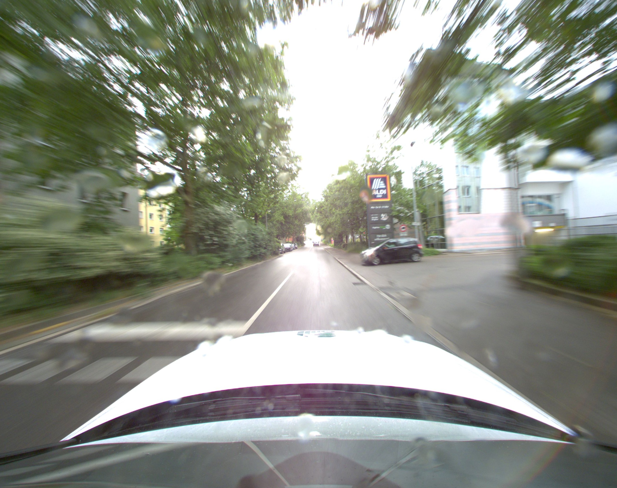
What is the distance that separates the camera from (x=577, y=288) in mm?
4915

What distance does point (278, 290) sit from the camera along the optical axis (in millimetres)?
7638

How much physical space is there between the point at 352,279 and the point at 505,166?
19.9 ft

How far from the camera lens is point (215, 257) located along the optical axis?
1212 centimetres

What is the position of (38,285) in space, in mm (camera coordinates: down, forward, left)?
(835, 4570, 5428)

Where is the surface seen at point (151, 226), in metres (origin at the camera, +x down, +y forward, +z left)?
(-3.09, 46.00, 32.20)

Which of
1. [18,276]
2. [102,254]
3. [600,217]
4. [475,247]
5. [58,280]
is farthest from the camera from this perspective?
[600,217]

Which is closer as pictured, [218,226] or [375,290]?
[375,290]

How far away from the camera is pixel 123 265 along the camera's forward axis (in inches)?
247

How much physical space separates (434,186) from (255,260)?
62.3 feet

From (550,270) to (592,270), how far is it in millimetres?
733

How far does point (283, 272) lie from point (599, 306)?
423 inches

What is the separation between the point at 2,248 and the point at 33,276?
80 centimetres

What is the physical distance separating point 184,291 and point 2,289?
395cm

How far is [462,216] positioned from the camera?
20136mm

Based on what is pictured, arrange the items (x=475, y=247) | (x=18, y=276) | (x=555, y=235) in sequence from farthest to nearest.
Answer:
(x=475, y=247) > (x=555, y=235) > (x=18, y=276)

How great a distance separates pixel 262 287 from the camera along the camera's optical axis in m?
8.11

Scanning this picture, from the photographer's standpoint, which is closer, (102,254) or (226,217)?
(102,254)

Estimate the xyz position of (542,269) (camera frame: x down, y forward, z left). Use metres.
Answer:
(0.65, 5.64, -5.61)

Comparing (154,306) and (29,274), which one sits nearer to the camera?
(29,274)

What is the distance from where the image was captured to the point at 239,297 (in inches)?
265

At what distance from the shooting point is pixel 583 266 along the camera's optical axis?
15.5ft

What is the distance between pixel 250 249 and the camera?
18.4m
